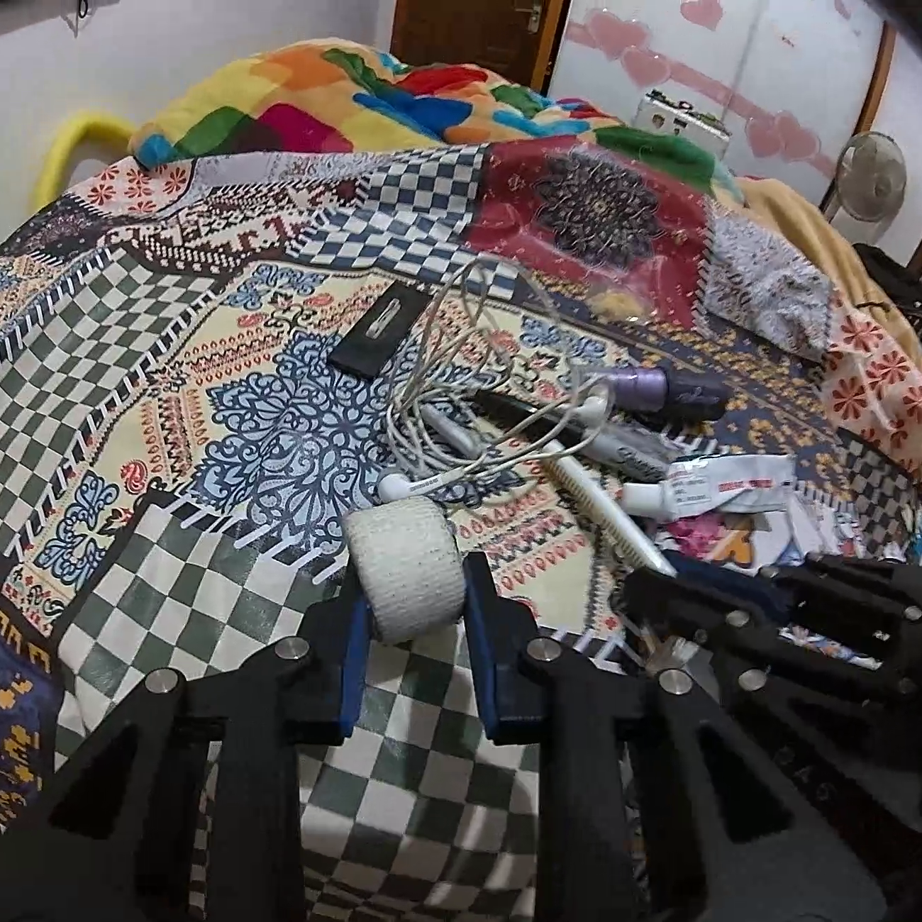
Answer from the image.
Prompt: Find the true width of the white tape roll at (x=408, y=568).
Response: about 2.5 centimetres

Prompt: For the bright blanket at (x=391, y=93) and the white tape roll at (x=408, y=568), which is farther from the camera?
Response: the bright blanket

